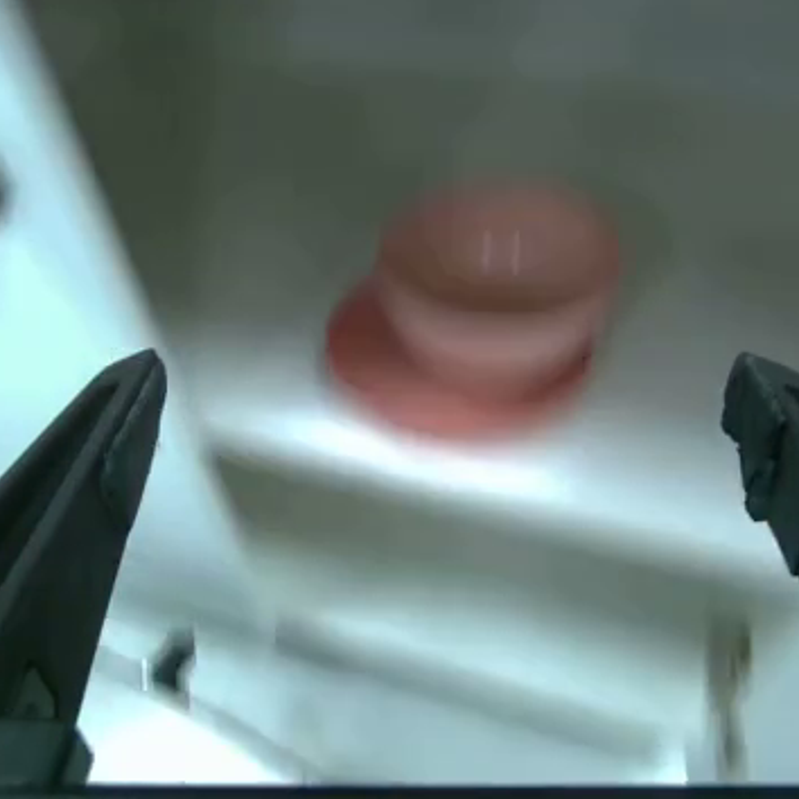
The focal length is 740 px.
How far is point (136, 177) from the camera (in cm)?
56.3
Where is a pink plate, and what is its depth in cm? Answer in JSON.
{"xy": [409, 400], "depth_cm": 40.8}
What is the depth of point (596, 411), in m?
0.407
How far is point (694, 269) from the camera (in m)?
0.455
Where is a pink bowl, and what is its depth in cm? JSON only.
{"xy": [499, 260], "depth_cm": 43.7}
